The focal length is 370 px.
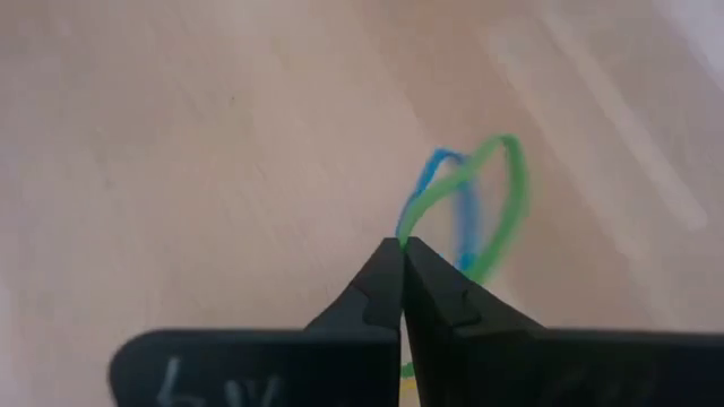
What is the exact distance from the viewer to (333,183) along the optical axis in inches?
6.36

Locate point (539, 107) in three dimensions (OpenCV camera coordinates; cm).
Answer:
(8.3, -4.4, 17.1)

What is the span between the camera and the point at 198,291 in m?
0.150

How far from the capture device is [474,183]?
0.162m

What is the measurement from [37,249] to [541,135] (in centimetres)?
22.5

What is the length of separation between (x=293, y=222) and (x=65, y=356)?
0.103 meters

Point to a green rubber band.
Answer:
(498, 192)

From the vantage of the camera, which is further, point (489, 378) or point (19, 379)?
point (19, 379)

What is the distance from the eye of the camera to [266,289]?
15.0cm

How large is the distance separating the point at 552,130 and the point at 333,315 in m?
0.149

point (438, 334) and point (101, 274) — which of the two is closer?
point (438, 334)

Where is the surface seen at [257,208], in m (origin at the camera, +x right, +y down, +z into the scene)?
(-0.045, 0.003, 0.159)

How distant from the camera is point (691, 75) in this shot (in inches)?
6.94

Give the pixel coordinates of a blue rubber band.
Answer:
[429, 170]

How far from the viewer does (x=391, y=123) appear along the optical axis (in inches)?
6.64

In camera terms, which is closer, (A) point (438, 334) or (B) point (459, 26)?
(A) point (438, 334)

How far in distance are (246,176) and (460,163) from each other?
9.5 centimetres

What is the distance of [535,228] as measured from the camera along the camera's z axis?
15.7 centimetres

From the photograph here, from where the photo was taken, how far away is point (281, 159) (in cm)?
16.4
